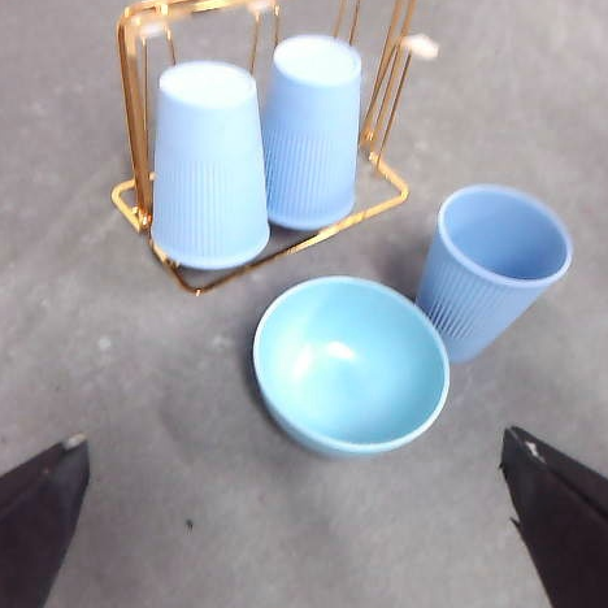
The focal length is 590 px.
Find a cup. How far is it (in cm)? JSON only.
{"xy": [211, 225], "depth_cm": 36.7}
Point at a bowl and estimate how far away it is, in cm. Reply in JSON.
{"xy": [348, 359], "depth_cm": 40.7}
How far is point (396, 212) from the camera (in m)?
0.525
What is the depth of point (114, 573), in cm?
32.0
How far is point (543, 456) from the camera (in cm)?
10.6
